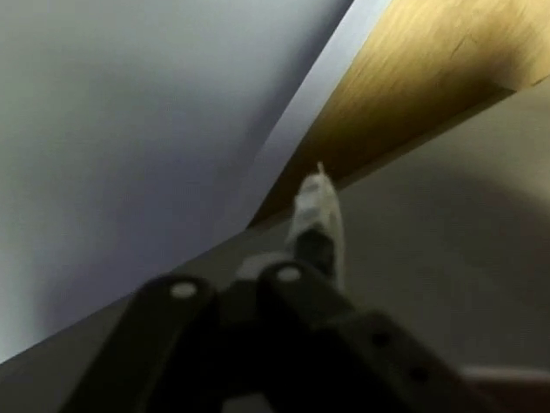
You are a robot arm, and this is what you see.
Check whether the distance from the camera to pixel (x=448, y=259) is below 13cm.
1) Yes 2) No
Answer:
2
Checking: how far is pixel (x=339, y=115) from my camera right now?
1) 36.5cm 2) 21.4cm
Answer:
1
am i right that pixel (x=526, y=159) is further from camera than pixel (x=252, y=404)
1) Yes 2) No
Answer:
1
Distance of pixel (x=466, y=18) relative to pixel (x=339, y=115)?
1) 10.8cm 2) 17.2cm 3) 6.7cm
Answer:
1
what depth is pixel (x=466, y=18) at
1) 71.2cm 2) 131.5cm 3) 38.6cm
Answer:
3
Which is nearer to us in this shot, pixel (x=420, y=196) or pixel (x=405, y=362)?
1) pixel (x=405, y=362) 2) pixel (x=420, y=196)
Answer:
1
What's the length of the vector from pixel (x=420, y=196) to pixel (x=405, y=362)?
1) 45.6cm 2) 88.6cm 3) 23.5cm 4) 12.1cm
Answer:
4
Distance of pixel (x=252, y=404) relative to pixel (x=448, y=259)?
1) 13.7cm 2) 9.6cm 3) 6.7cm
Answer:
3
